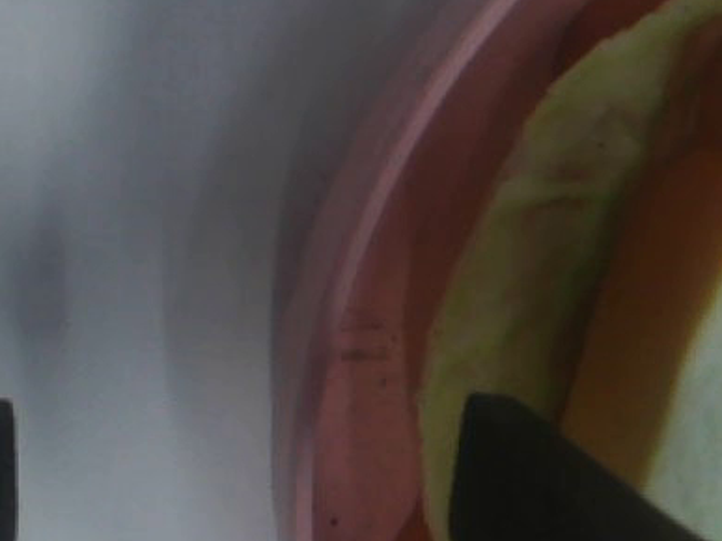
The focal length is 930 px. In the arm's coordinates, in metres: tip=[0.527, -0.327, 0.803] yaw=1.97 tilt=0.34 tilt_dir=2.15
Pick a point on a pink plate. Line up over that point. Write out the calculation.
Pink plate: pixel (359, 353)
Spot straight below the gripper: (146, 329)
Gap right in the image ≈ 0.036 m
Gap up in the image ≈ -0.005 m
Image right, in the arm's axes = (cos(yaw), sin(yaw)) = (cos(1.97), sin(1.97)) = (-0.389, 0.921)
Image up, in the arm's axes = (-sin(yaw), cos(yaw)) = (-0.921, -0.389)
Move = gap right × image right + gap up × image up = 0.036 × (-0.389, 0.921) + (-0.005) × (-0.921, -0.389) = (-0.009, 0.035) m
New position = tip + move = (0.527, -0.327) + (-0.009, 0.035) = (0.518, -0.292) m
Distance to move = √((-0.009)² + 0.035²) = 0.036 m
Already lined up (within 0.02 m)? 0.036 ≥ 0.02, so no
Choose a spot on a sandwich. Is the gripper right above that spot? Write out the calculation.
Sandwich: pixel (685, 297)
Spot straight below the gripper: (146, 329)
Gap right in the image ≈ 0.061 m
Gap up in the image ≈ 0.019 m
Image right, in the arm's axes = (cos(yaw), sin(yaw)) = (cos(1.97), sin(1.97)) = (-0.389, 0.921)
Image up, in the arm's axes = (-sin(yaw), cos(yaw)) = (-0.921, -0.389)
Move = gap right × image right + gap up × image up = 0.061 × (-0.389, 0.921) + 0.019 × (-0.921, -0.389) = (-0.041, 0.049) m
New position = tip + move = (0.527, -0.327) + (-0.041, 0.049) = (0.486, -0.278) m
Distance to move = √((-0.041)² + 0.049²) = 0.064 m
Lined up (within 0.02 m)? 0.064 ≥ 0.02, so no
